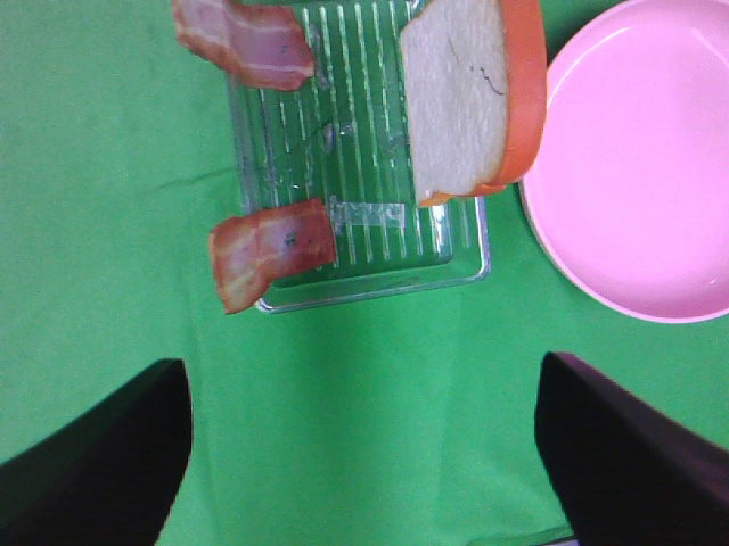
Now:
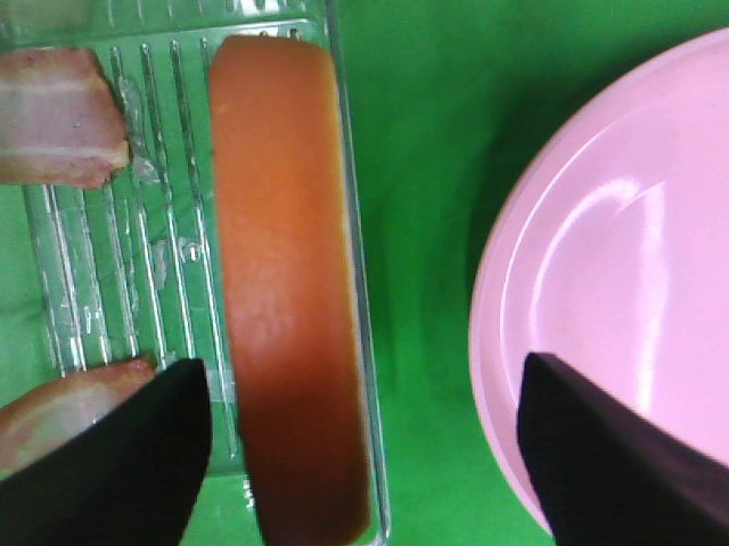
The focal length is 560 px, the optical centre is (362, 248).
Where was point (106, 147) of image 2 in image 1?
[300, 65]
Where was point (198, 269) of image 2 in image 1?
[352, 141]
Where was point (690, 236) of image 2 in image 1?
[629, 118]
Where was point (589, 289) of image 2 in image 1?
[578, 149]
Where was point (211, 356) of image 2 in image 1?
[357, 197]
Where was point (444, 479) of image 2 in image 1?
[498, 274]
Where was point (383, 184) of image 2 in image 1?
hidden
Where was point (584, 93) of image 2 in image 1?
[568, 40]
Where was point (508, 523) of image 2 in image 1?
[537, 302]
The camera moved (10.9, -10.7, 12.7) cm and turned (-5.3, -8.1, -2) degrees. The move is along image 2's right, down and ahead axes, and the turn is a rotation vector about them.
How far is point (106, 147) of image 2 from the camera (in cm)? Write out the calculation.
Same point in image 1: (300, 65)
Lens distortion: small
With the camera's turn undone = (300, 65) rotated by (5.3, 8.1, 2) degrees = (386, 6)
Shift in x = 386 − 106 = 280 px
Pixels from centre = 386 − 362 = 24 px
Depth = (focal length × move right − pixels from centre × move ahead) / shift = (560 × 10.9 − 24 × 12.7) / 280 = (6104 − 304.8) / 280 = 5799.2 / 280 = 20.7 cm
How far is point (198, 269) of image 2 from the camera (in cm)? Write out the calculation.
Same point in image 1: (352, 141)
Lens distortion: small
With the camera's turn undone = (352, 141) rotated by (5.3, 8.1, 2) degrees = (437, 86)
Shift in x = 437 − 198 = 239 px
Pixels from centre = 437 − 362 = 75 px
Depth = (focal length × move right − pixels from centre × move ahead) / shift = (560 × 10.9 − 75 × 12.7) / 239 = (6104 − 952.5) / 239 = 5151.5 / 239 = 21.6 cm
